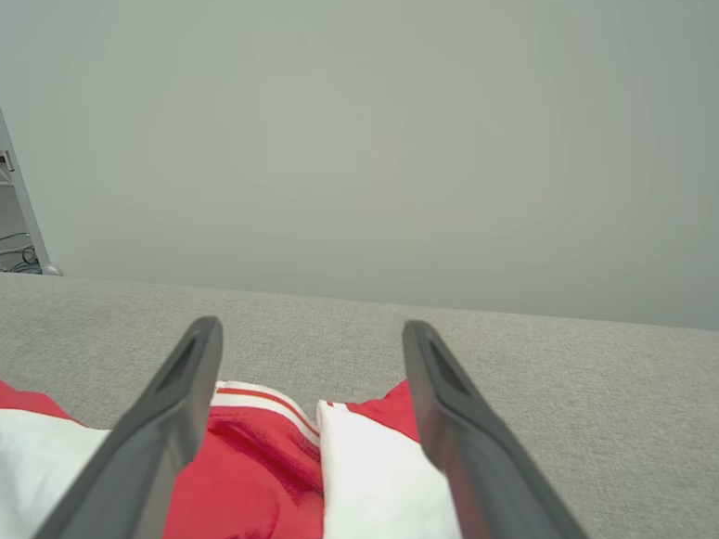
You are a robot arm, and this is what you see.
(1) Camera-to-garment at 260,505 range? No need to be exact.
Solution: That's 17 centimetres.
(2) Please tell me the depth of the surface at 211,462 as seen from the camera. No need to be exact.
Solution: Roughly 20 centimetres from the viewpoint.
(3) I'd like to know the distance between the garment at 260,505 and the surface at 319,341. No need to be exact.
Solution: Around 20 centimetres, point to point.
